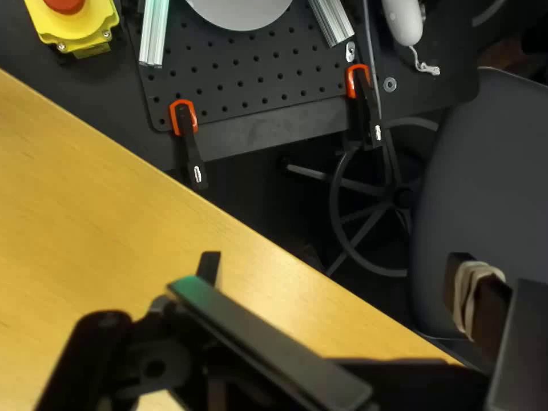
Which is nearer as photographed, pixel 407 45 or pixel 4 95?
pixel 4 95

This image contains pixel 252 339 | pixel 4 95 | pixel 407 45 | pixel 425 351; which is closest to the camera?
pixel 252 339

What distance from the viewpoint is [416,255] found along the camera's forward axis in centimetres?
83.7

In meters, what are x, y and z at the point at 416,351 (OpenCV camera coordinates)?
(0.164, 0.170, 0.492)

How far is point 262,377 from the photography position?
0.08 metres

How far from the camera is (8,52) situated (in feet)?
1.56

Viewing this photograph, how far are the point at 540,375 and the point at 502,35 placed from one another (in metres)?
1.59

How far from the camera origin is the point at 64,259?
0.39m

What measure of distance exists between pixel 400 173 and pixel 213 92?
98.4cm

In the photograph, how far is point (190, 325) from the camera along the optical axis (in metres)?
0.10

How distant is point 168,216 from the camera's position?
40.6cm

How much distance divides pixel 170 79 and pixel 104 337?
0.47 m

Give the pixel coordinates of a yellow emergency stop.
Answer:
(76, 29)

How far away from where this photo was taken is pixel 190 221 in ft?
1.35

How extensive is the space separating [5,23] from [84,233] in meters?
0.28

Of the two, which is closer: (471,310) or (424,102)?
(471,310)

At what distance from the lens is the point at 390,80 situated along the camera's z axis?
0.61m

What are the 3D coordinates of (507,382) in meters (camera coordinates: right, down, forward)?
(0.043, 0.033, 0.079)
